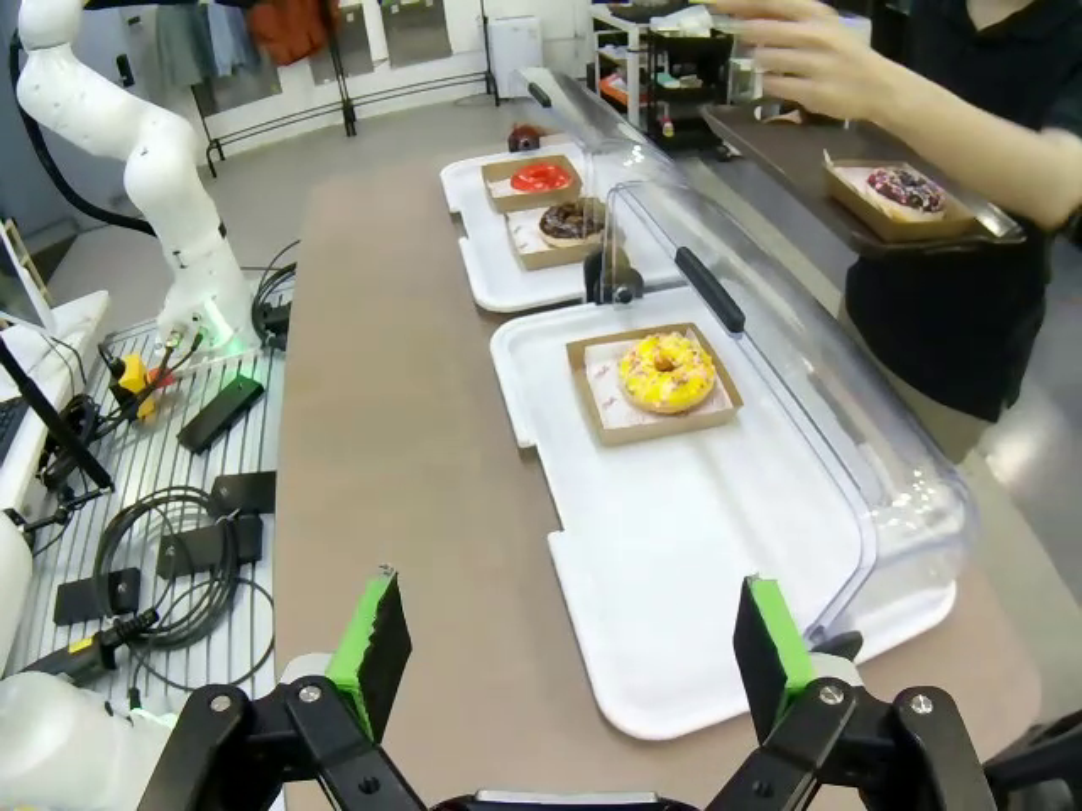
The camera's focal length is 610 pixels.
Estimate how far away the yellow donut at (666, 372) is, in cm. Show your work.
Actual size: about 9.2 cm
Opposite edges: (619, 373), (714, 373)
Size in the image = 714 - 619 = 95 px
Distance from the camera = focal length * actual size / size in the image = 610 * 9.2 / 95 = 59.1 cm
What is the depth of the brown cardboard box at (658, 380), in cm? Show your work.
Actual size: about 14.4 cm
Opposite edges: (581, 396), (723, 368)
Size in the image = sqrt((723 - 581)^2 + (396 - 368)^2) = 145 px
Distance from the camera = focal length * actual size / size in the image = 610 * 14.4 / 145 = 60.6 cm
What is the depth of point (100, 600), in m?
0.608
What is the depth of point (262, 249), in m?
2.684
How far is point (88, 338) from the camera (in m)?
0.960
